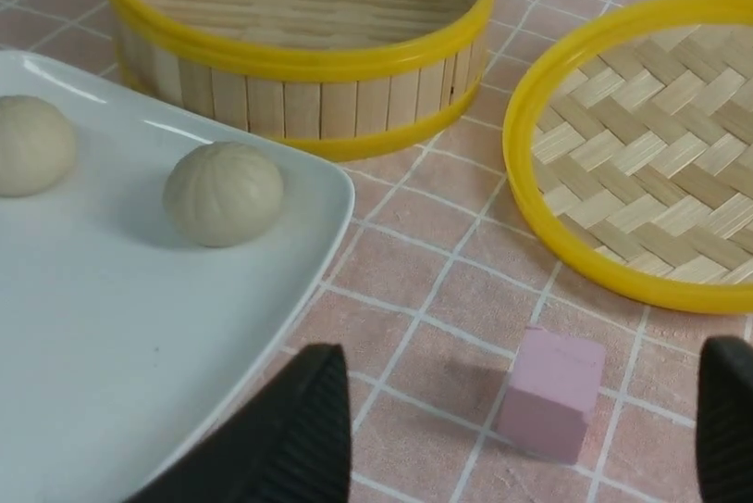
What does the small pink cube measure across? (Unit: cm) Roughly is fine. Answer: 3 cm
Along the viewing direction, how far away is the shallow yellow-rimmed woven disc at (722, 131)? (Unit: cm) Roughly is fine. Answer: 48 cm
What's the physical length of the small pink cube? (Unit: cm) Roughly is fine. Answer: 5 cm
